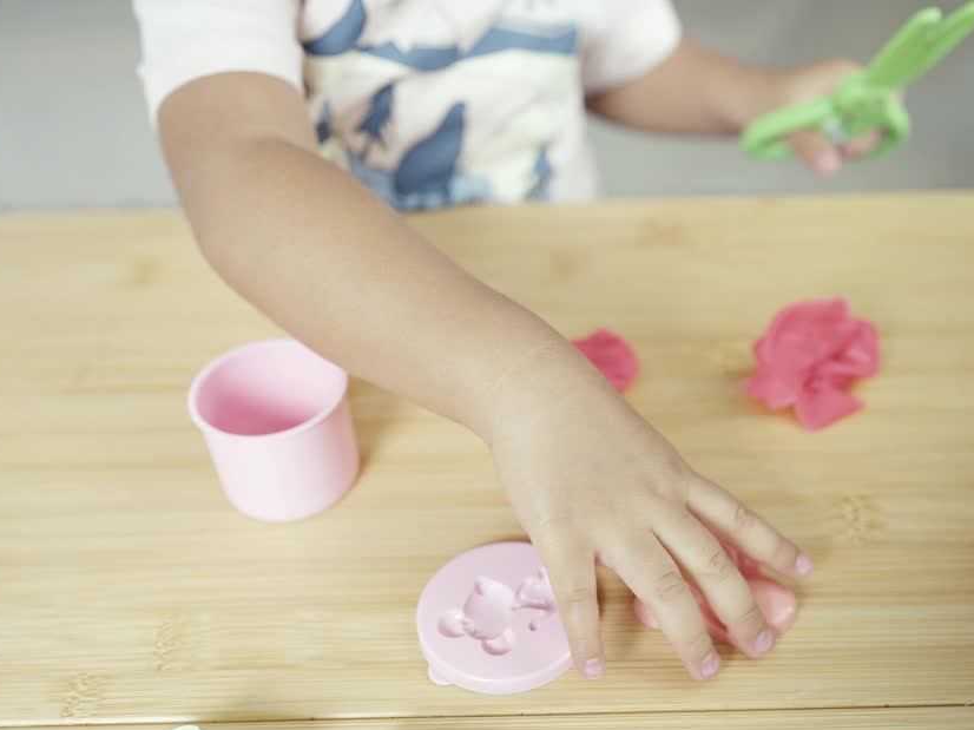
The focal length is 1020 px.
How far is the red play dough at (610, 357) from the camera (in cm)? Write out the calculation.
Opposite edges: (578, 338), (628, 390)
True size: about 4.2 cm
Size in pixels = sqrt((628 - 578)^2 + (390 - 338)^2) = 72 px
Depth = focal length * true size / size in pixels = 1020 * 4.2 / 72 = 59.5 cm
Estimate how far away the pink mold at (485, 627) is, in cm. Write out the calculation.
Opposite edges: (416, 621), (562, 622)
True size: about 6.7 cm
Size in pixels = sqrt((562 - 416)^2 + (622 - 621)^2) = 146 px
Depth = focal length * true size / size in pixels = 1020 * 6.7 / 146 = 46.8 cm
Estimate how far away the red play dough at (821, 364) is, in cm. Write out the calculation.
Opposite edges: (753, 365), (880, 365)
True size: about 7.3 cm
Size in pixels = 880 - 753 = 127 px
Depth = focal length * true size / size in pixels = 1020 * 7.3 / 127 = 58.6 cm
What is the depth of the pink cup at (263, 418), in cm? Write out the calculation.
Opposite edges: (273, 339), (273, 522)
True size: about 9.5 cm
Size in pixels = 522 - 339 = 183 px
Depth = focal length * true size / size in pixels = 1020 * 9.5 / 183 = 53.0 cm
